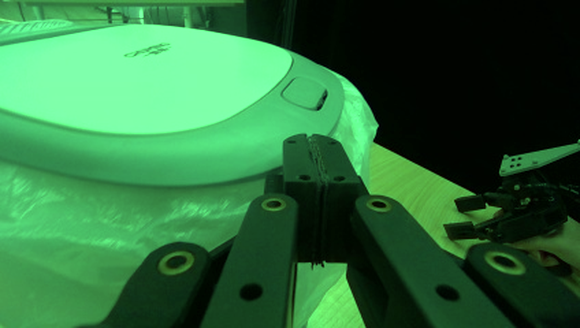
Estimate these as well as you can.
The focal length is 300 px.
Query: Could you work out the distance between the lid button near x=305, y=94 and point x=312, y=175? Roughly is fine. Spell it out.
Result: Eight centimetres.
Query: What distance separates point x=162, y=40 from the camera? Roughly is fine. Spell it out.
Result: Nineteen centimetres.
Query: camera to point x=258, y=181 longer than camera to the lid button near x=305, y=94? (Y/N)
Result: N.
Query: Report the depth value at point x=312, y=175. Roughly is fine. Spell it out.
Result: Nine centimetres.
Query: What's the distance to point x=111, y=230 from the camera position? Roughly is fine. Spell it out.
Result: Nine centimetres.
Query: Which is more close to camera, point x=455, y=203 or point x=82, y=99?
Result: Point x=82, y=99.
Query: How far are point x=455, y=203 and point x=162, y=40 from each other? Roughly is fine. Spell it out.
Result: Forty-eight centimetres.
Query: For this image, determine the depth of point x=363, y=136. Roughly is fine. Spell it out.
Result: Eighteen centimetres.
